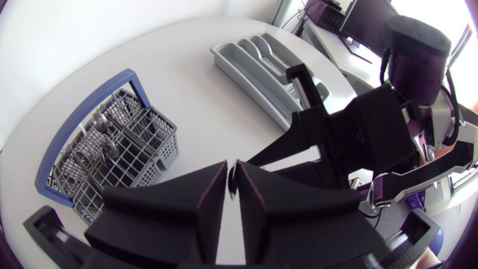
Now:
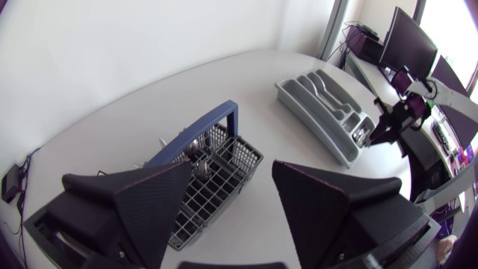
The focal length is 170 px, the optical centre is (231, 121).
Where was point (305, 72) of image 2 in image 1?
[248, 36]
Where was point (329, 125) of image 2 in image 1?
[273, 90]
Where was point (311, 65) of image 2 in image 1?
[260, 30]
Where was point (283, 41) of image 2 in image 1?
[232, 7]
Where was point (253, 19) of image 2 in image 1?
out of view
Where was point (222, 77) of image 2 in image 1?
[159, 46]
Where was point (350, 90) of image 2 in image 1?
[303, 55]
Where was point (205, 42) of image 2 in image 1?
[143, 12]
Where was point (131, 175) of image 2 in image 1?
on the gripper
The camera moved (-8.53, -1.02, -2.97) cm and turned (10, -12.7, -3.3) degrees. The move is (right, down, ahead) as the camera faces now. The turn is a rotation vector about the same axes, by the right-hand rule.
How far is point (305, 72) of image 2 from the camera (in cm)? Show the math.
Match in image 1: (248, 36)
Lens distortion: too large to triangulate
Estimated depth ≈ 59.3 cm
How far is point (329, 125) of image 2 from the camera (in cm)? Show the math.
Match in image 1: (273, 90)
Lens distortion: too large to triangulate
Estimated depth ≈ 48.3 cm
